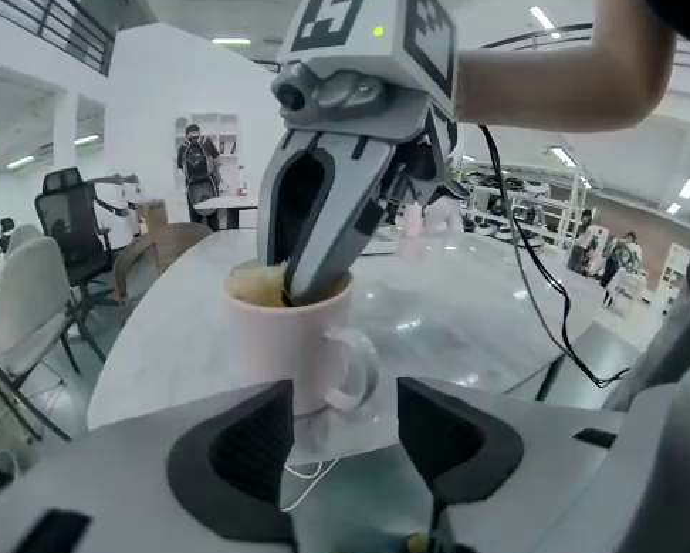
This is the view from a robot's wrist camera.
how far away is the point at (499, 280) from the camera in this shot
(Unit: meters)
around 0.397 m
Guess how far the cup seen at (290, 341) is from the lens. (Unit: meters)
around 0.113 m
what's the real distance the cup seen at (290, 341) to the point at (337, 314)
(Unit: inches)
around 1.2 in
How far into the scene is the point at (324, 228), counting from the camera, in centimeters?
around 11.9 cm
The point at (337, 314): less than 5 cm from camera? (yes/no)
no
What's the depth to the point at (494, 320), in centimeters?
around 26.5 cm
